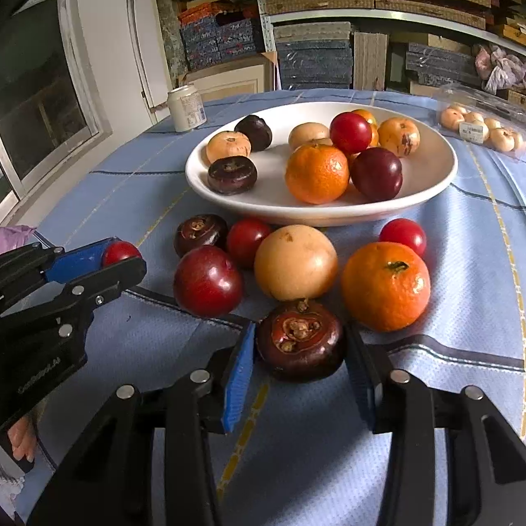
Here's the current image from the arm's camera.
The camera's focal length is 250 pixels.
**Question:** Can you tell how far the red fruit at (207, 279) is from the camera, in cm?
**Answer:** ~12.2 cm

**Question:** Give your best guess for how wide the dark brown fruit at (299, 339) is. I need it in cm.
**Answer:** ~3.9 cm

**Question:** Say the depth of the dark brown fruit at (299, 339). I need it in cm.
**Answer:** ~10.9 cm

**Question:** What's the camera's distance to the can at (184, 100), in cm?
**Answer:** ~35.4 cm

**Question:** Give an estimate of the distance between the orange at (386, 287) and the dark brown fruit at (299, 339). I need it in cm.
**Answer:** ~4.5 cm

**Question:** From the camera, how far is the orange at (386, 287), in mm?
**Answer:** ~106 mm

